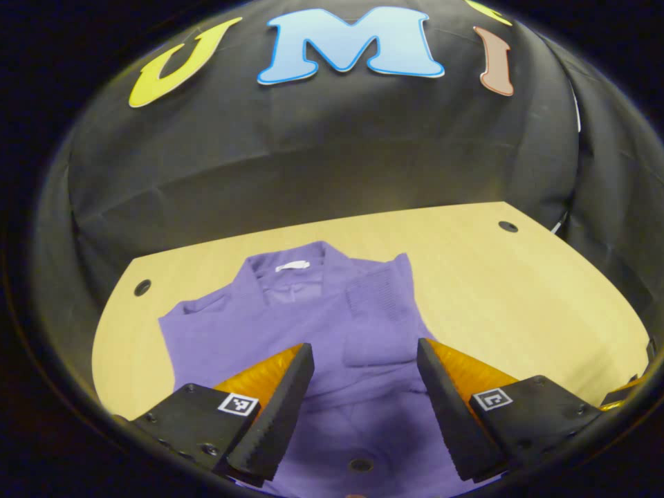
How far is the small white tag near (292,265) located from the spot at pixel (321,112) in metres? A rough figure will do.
0.35
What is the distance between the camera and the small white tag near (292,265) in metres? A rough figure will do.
0.38
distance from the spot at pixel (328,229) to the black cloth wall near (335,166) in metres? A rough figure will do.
0.16
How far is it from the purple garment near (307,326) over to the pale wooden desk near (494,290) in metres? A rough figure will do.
0.29
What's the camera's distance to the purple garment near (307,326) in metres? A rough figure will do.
0.24
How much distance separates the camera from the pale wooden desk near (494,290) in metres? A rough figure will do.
0.28
